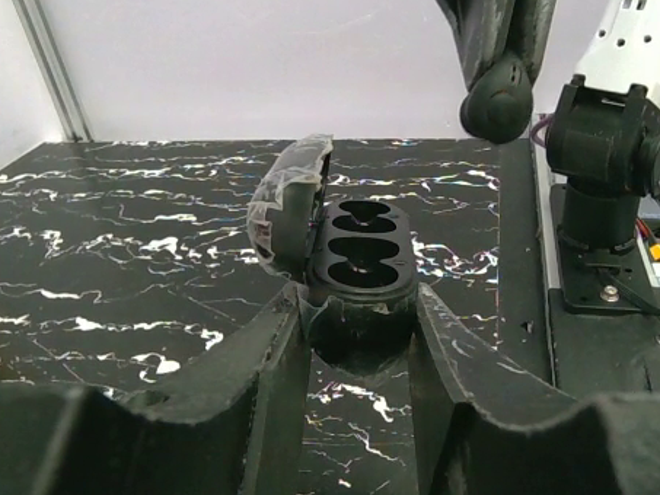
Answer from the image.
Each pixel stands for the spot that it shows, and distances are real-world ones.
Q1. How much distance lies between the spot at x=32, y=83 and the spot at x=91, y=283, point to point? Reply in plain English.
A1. approx 48.5 centimetres

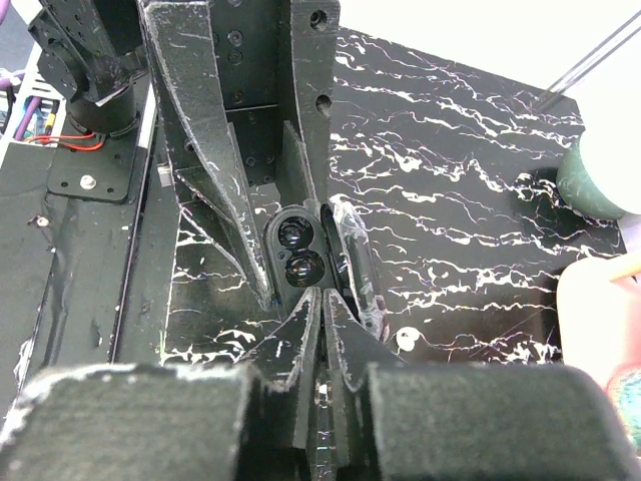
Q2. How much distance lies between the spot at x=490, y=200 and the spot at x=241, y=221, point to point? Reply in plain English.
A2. approx 51.0 centimetres

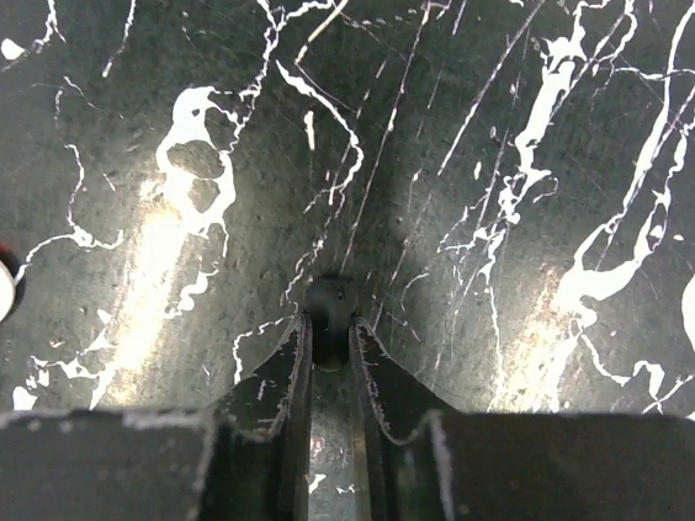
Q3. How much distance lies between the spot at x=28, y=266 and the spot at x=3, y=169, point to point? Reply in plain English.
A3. approx 3.0 centimetres

